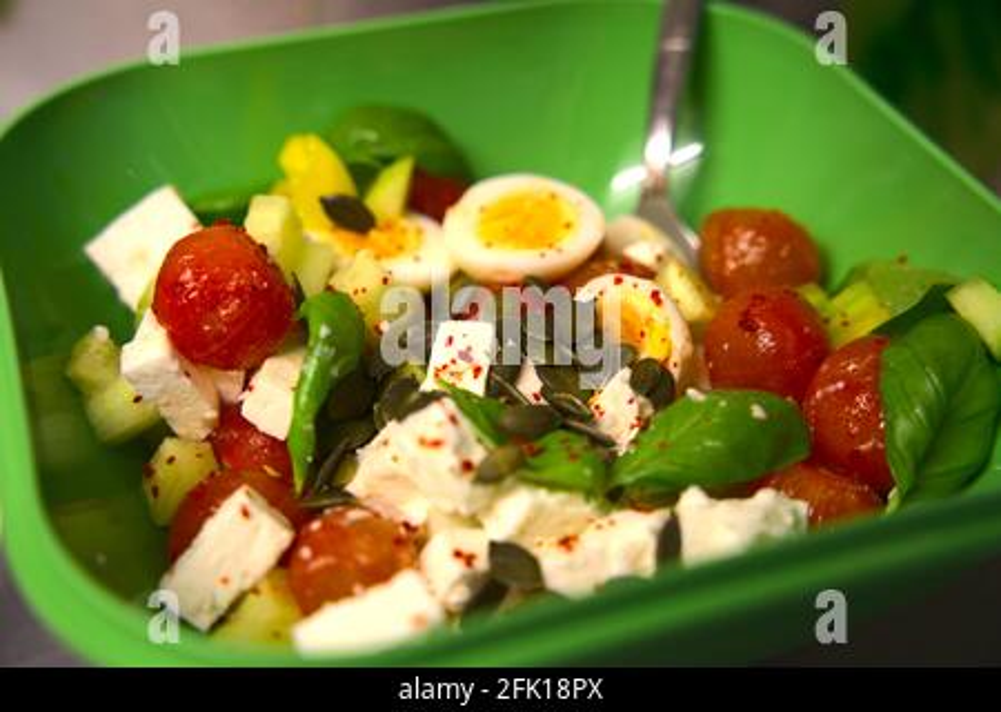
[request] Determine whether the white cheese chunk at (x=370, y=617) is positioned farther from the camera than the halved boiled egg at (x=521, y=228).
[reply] no
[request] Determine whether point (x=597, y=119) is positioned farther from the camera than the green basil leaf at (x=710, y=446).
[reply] yes
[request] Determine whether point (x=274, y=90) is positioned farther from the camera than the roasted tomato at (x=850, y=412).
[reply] yes
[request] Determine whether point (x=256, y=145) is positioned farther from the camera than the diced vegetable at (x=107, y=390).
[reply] yes
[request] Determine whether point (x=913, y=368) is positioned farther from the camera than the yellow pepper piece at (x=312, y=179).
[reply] no
